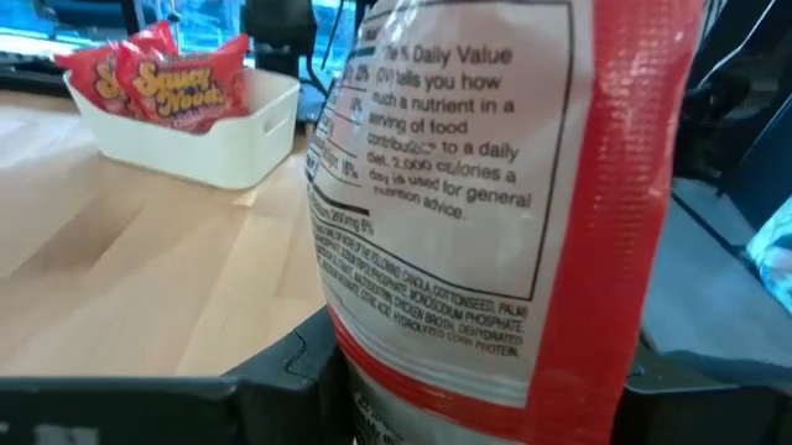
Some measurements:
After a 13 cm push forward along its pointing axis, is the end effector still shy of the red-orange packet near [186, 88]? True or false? True.
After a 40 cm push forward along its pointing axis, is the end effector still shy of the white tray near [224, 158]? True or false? False.
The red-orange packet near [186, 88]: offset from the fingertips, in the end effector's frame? Shift 22.4 cm to the left, 5.0 cm up and 32.3 cm forward.
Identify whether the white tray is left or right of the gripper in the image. Should be left.
